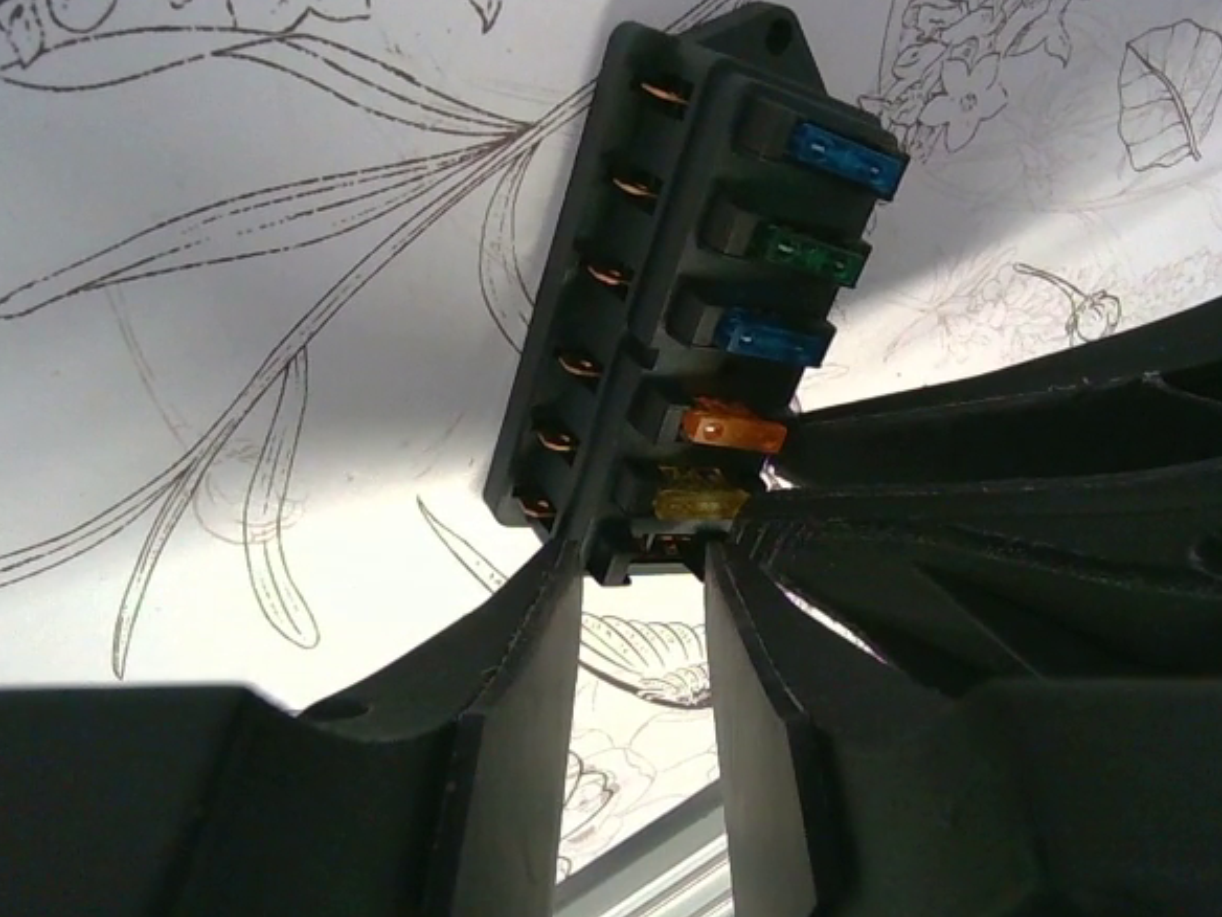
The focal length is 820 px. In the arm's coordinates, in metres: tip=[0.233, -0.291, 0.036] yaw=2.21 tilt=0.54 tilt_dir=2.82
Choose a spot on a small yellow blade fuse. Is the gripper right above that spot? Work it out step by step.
Small yellow blade fuse: pixel (693, 495)
Spot straight below the gripper: (615, 555)
Error right in the image ≈ 0.013 m
Error up in the image ≈ 0.013 m
Image right, in the arm's axes = (cos(yaw), sin(yaw)) = (cos(2.21), sin(2.21)) = (-0.597, 0.803)
Image up, in the arm's axes = (-sin(yaw), cos(yaw)) = (-0.803, -0.597)
Move = error right × image right + error up × image up = 0.013 × (-0.597, 0.803) + 0.013 × (-0.803, -0.597) = (-0.018, 0.003) m
Target = tip + move = (0.233, -0.291) + (-0.018, 0.003) = (0.215, -0.288) m
Distance to move = √((-0.018)² + 0.003²) = 0.018 m
Lined up (within 0.02 m)? 0.018 < 0.02, so yes
